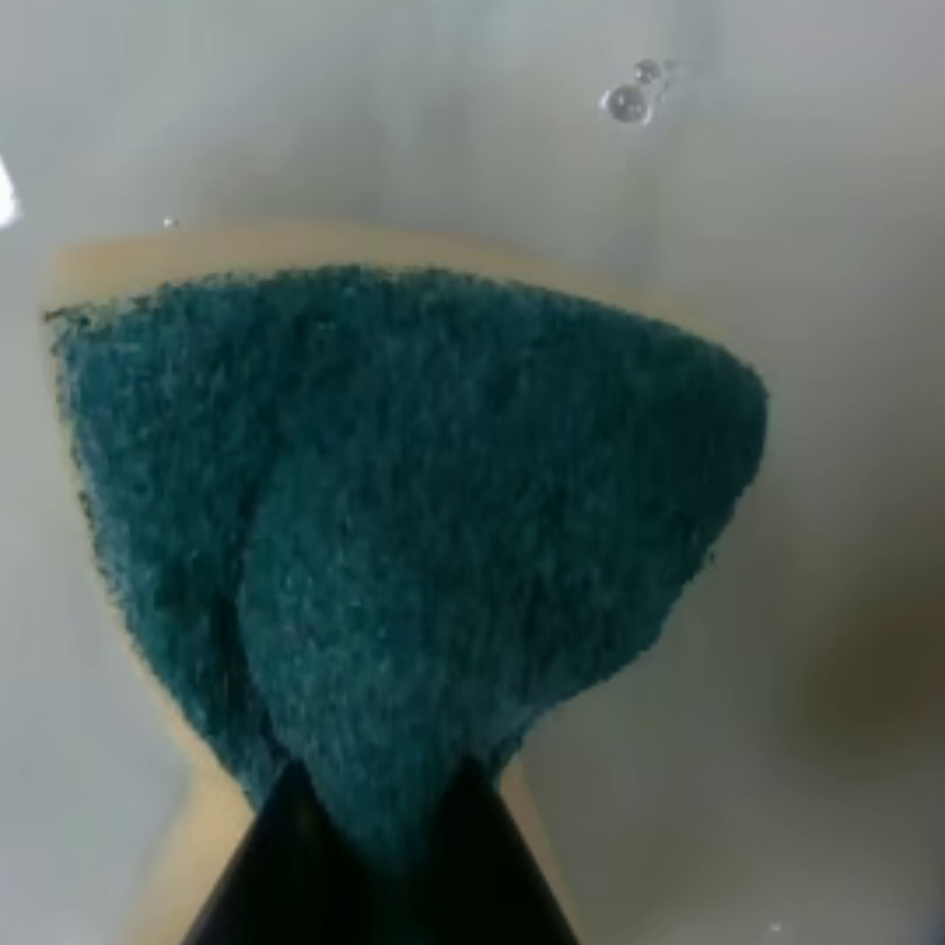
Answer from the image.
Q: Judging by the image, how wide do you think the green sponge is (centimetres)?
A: 4.8 centimetres.
